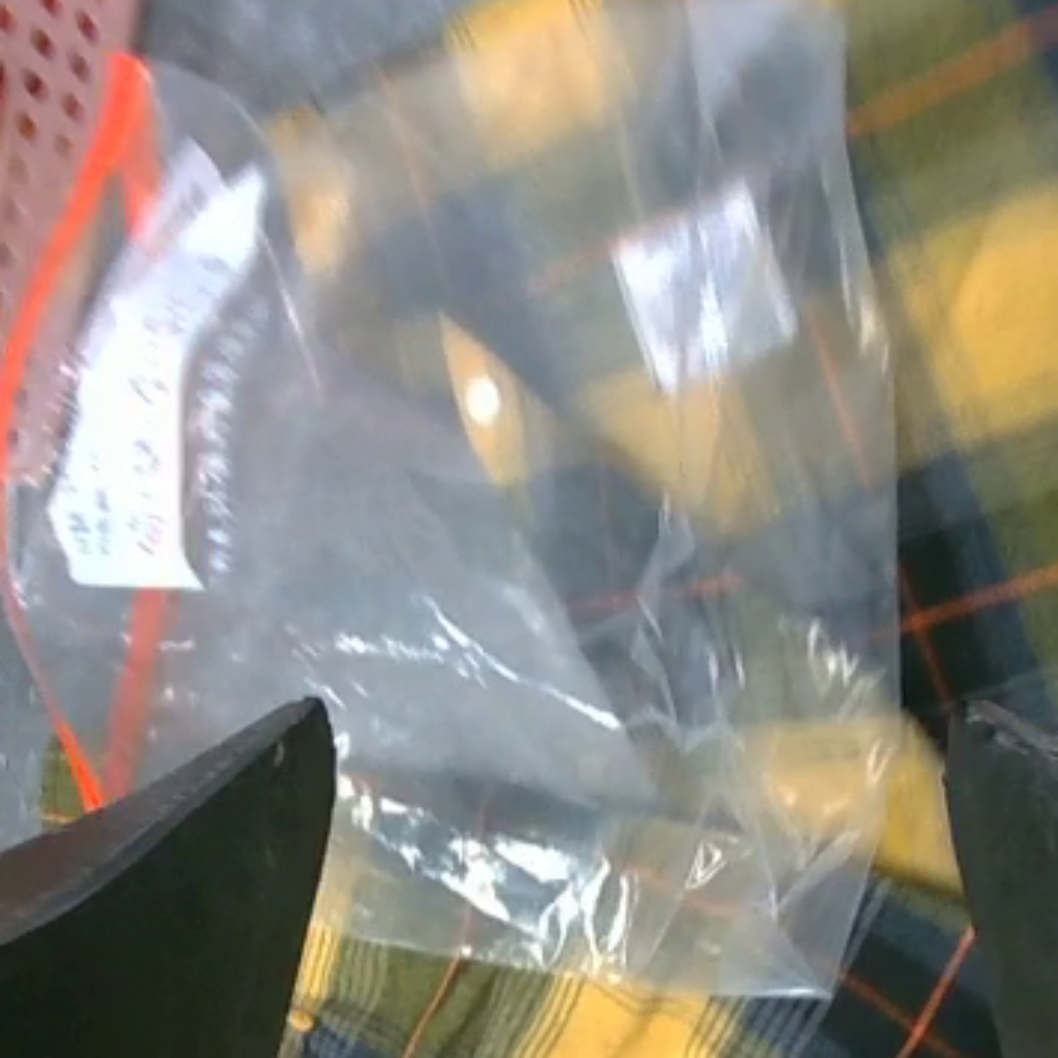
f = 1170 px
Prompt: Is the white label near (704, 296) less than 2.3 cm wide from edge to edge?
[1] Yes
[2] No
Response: [2] No

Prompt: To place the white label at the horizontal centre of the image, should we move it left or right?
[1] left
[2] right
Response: [1] left

